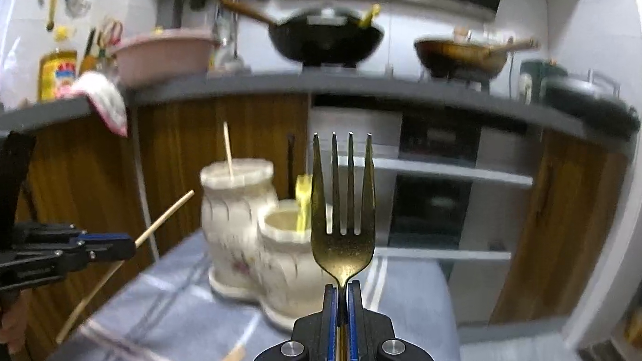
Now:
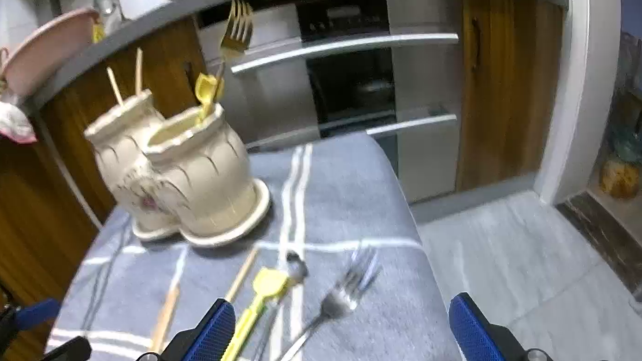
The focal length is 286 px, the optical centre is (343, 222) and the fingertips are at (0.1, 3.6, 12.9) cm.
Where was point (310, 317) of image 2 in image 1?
out of view
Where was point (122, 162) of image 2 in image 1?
[231, 222]
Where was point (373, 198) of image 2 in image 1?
[432, 327]
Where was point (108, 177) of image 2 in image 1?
[210, 226]
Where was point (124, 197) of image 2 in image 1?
[218, 251]
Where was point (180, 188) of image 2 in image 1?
[285, 274]
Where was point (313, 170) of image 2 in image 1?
[386, 286]
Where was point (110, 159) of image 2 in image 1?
[221, 214]
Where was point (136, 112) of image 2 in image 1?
[258, 186]
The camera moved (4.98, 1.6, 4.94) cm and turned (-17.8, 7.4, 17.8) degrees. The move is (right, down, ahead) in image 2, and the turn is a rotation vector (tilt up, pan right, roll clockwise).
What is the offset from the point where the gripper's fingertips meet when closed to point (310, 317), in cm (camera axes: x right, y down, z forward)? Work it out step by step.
Match in image 1: out of view, so can't triangulate
Depth by eye ≈ 19.6 cm
Right of the camera ≈ -2.4 cm
Down from the camera ≈ 6.8 cm
Offset = (right, down, depth) − fingertips = (-2.4, 6.8, 19.6) − (0.1, 3.6, 12.9) = (-2.5, 3.2, 6.7) cm
If I closed now, would that point be between the fingertips? no
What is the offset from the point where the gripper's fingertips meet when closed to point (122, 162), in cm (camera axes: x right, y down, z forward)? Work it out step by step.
Match in image 1: (231, 222)
Lens distortion: too large to triangulate
Depth by eye ≈ 20.1 cm
Right of the camera ≈ -20.4 cm
Down from the camera ≈ -5.5 cm
Offset = (right, down, depth) − fingertips = (-20.4, -5.5, 20.1) − (0.1, 3.6, 12.9) = (-20.5, -9.1, 7.2) cm
If I closed now, would that point be between the fingertips? no
